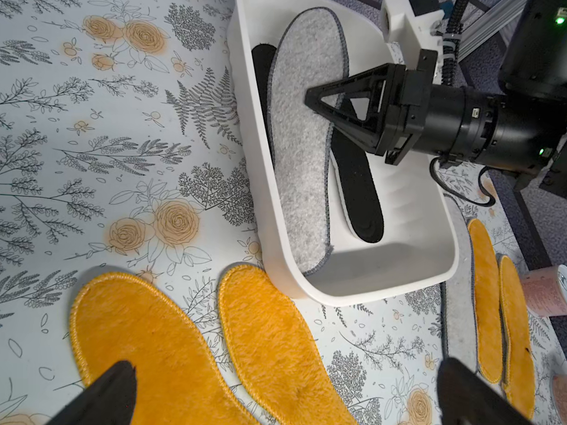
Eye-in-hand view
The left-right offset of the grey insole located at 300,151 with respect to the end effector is 1.8 centimetres right.
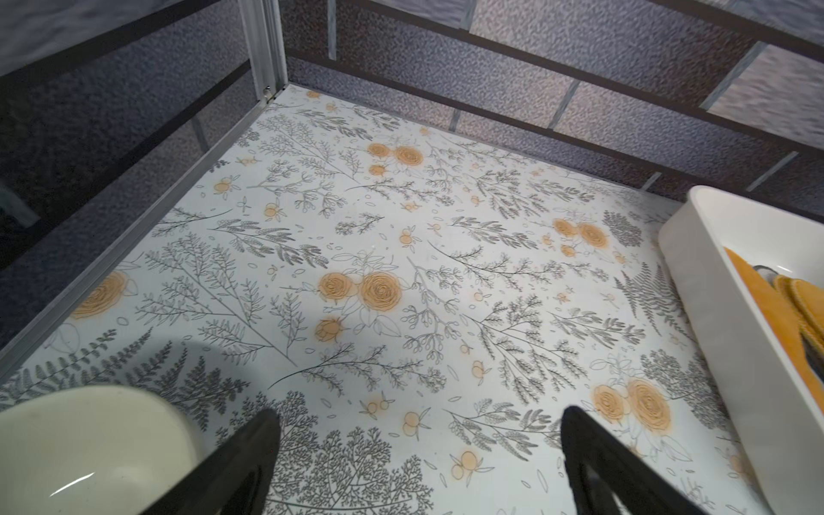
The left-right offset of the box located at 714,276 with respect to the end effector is 30.4 centimetres right.
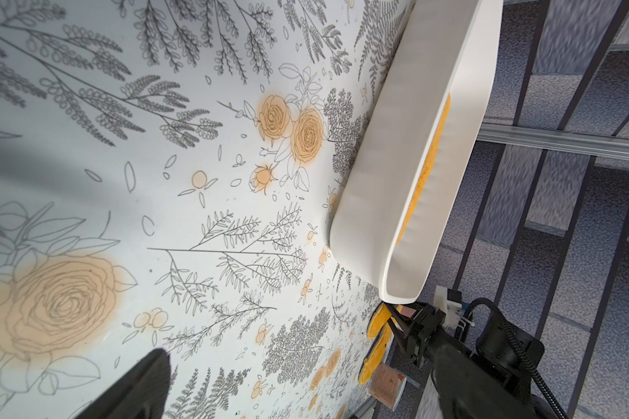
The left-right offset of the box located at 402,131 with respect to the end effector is 9.4 centimetres right.
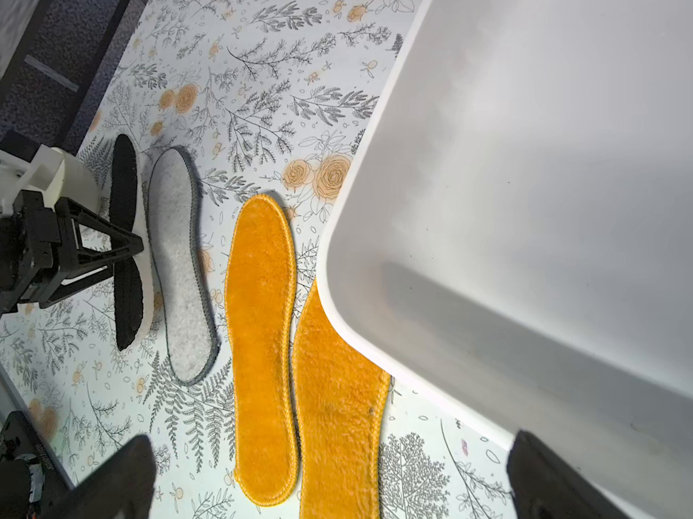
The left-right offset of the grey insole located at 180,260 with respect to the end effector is 15.6 centimetres left.
